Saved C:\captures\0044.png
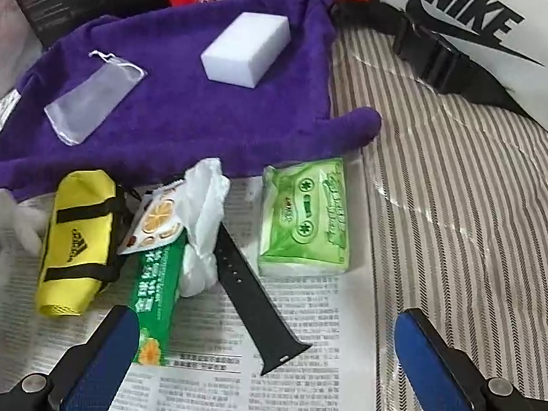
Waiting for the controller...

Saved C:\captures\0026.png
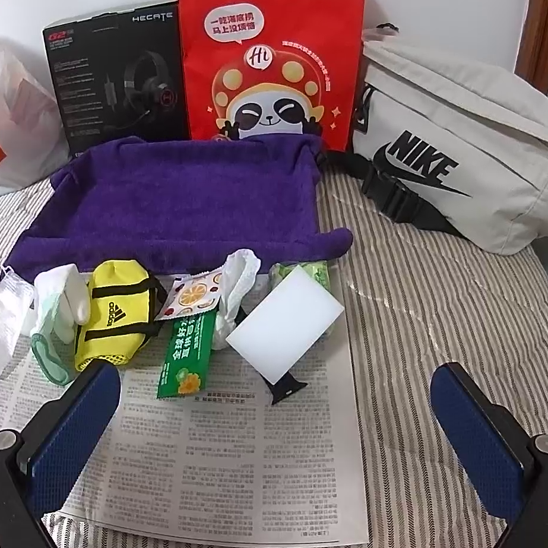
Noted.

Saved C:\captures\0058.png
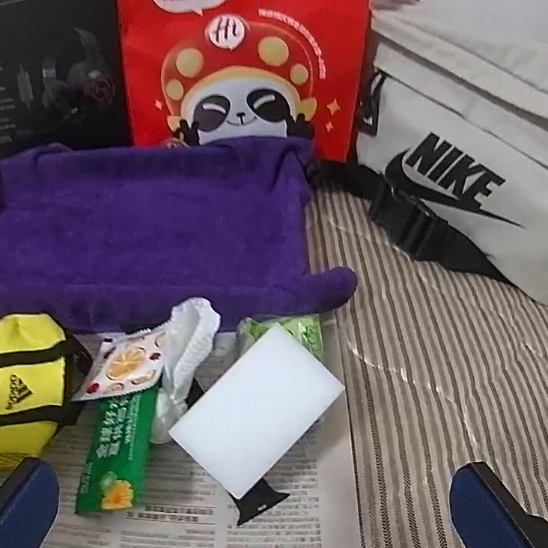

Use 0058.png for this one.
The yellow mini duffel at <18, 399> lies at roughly 25.8 centimetres from the camera.
